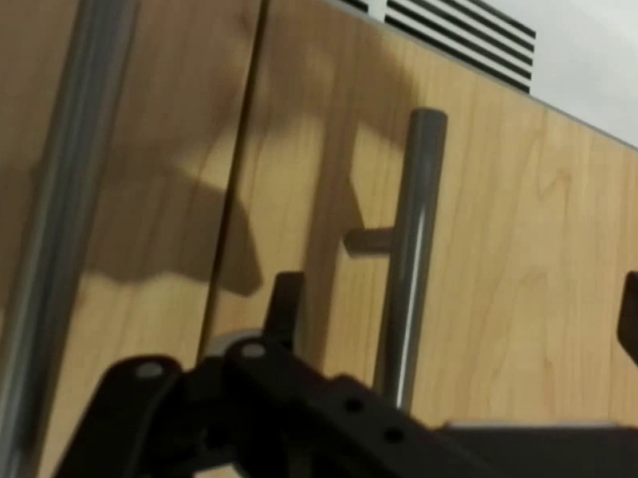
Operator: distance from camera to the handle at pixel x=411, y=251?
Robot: The handle at pixel x=411, y=251 sits about 165 millimeters away.
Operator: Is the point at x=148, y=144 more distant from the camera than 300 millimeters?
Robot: No.
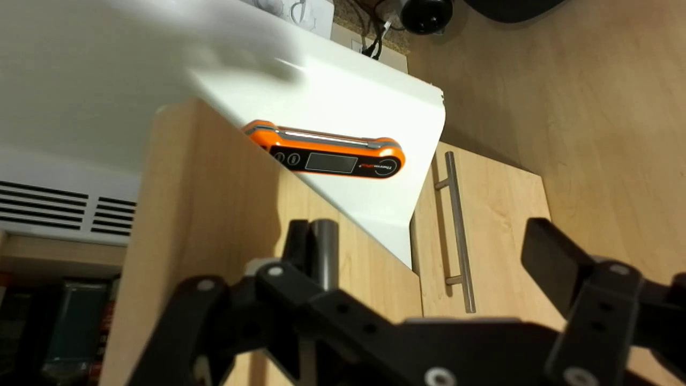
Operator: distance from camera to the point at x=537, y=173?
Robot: The point at x=537, y=173 sits about 706 millimeters away.
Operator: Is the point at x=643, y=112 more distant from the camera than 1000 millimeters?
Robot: No.
